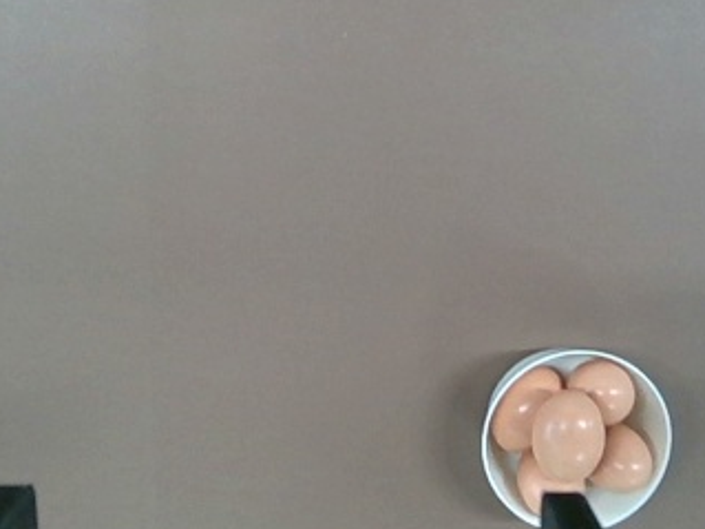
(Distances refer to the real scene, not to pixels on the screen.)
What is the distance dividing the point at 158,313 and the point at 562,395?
264 mm

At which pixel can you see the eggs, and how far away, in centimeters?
[569,430], 52.1 centimeters

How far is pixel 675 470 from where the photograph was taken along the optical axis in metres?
0.595

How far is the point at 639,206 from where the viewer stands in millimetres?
561

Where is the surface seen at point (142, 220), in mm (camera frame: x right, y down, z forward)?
(-136, -29, 556)

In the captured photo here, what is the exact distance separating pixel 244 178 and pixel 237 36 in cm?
9.0

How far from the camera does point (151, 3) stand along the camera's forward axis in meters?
0.530

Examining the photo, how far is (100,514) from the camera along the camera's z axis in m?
0.593

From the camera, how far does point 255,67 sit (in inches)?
21.21

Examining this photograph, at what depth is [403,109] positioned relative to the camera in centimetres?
54.6

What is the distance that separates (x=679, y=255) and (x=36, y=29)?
0.443 meters

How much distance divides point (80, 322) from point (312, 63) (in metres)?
0.228

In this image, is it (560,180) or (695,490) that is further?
(695,490)

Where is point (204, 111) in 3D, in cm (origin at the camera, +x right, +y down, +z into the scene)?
(-9.5, -9.8, 54.3)

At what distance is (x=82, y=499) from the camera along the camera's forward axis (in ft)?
1.939

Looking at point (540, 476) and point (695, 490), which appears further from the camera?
point (695, 490)

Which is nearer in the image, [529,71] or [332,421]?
[529,71]

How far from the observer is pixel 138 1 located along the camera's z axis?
1.737ft
